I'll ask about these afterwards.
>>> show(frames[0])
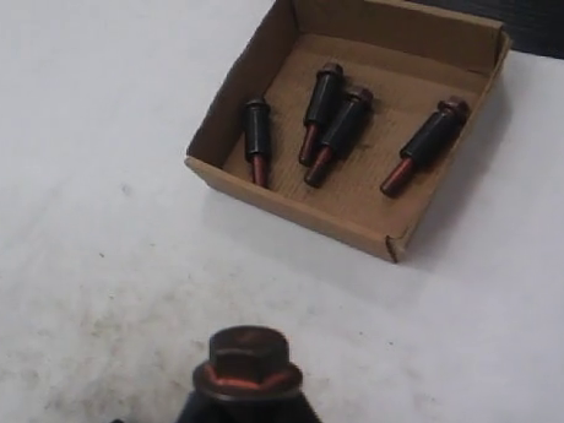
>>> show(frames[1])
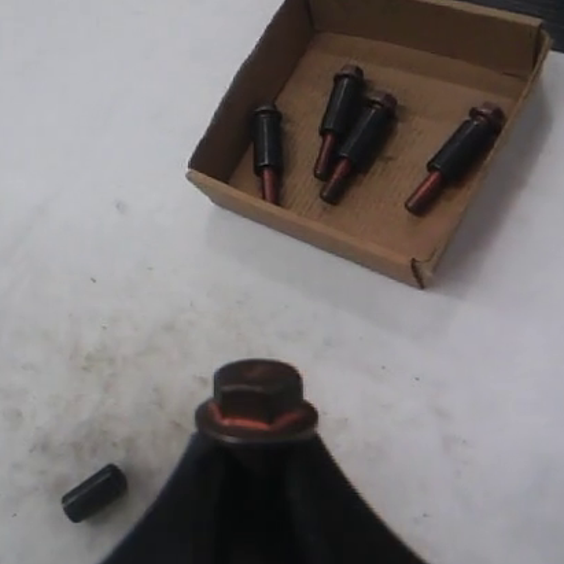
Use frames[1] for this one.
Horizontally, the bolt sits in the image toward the right.
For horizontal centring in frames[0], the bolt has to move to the left.
